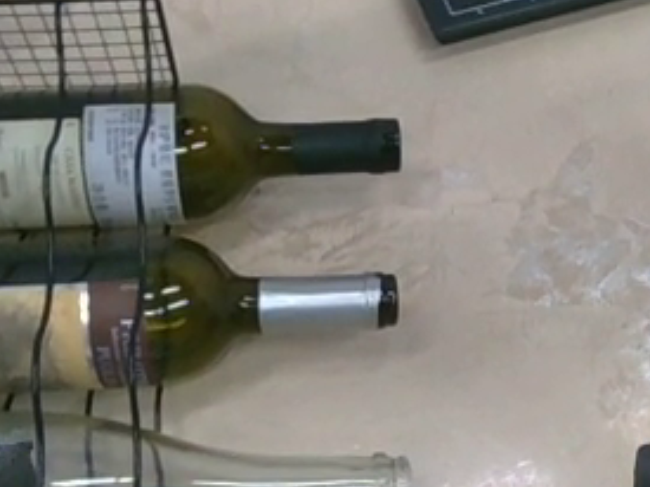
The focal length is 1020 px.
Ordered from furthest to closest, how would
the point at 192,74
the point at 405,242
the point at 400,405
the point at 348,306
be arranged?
the point at 192,74
the point at 405,242
the point at 400,405
the point at 348,306

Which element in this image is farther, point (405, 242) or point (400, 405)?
point (405, 242)

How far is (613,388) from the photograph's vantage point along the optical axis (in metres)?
0.547

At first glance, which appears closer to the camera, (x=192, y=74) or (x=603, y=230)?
(x=603, y=230)

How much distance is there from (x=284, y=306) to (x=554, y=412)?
16.1cm

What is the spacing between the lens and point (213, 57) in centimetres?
64.2

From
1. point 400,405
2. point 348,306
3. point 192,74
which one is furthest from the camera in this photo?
point 192,74

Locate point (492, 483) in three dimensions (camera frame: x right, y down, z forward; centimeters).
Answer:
(8.9, 12.6, 52.4)

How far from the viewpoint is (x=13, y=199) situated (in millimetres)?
520

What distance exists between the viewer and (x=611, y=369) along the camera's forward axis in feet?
1.810

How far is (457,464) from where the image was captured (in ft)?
1.734

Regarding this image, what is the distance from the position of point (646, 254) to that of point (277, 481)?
25.9cm

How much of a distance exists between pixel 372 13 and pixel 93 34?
176 mm

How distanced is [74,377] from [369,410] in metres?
0.155

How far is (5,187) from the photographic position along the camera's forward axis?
51.8 cm

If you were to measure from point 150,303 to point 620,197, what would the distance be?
0.947 ft

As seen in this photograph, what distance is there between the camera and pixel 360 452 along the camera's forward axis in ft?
1.744

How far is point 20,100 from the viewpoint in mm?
534

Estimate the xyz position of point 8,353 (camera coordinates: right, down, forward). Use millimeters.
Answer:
(-146, 52, 479)

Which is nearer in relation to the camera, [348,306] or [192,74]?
[348,306]

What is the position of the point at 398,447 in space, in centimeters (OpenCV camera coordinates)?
(3.9, 10.9, 53.3)

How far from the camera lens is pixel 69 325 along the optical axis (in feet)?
1.564

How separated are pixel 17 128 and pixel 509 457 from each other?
30.3 cm
